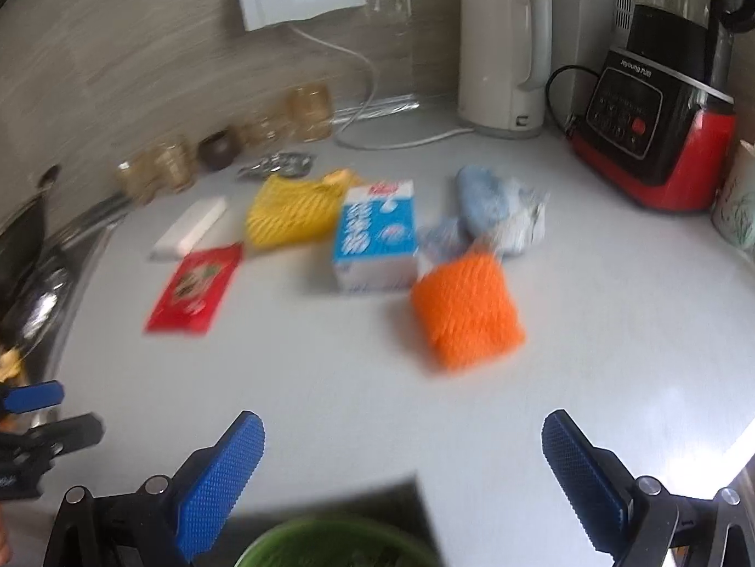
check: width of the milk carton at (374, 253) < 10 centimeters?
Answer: Yes
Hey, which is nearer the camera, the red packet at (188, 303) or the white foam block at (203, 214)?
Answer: The red packet
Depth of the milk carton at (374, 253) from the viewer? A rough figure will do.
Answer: 10 inches
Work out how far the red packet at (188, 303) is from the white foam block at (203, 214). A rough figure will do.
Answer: 6 inches
